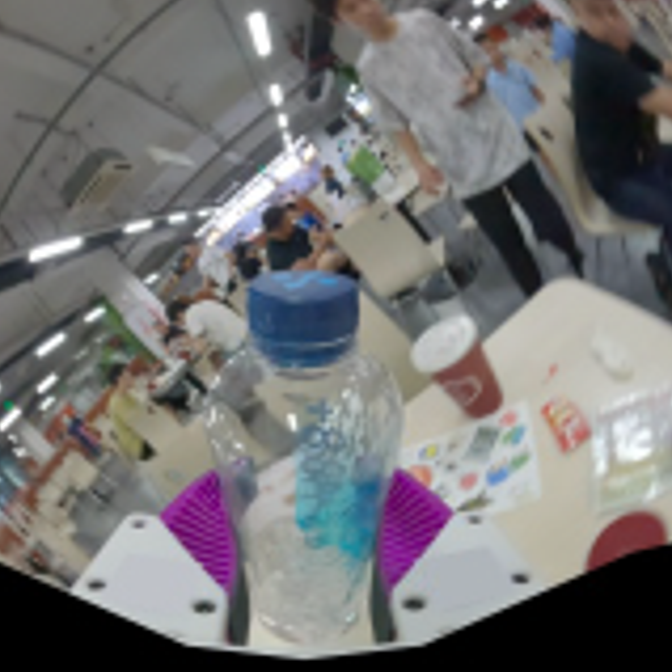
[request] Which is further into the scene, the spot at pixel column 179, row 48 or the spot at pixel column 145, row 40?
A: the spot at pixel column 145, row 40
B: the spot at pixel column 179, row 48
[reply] B
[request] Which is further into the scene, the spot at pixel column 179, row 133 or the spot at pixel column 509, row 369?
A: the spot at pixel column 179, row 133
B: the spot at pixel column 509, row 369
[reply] A
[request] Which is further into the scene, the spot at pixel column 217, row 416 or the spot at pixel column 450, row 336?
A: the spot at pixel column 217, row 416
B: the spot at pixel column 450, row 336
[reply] B
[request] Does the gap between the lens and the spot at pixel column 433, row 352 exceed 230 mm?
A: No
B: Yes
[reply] B
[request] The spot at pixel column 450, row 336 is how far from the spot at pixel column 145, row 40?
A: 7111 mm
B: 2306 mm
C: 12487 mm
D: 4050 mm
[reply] D
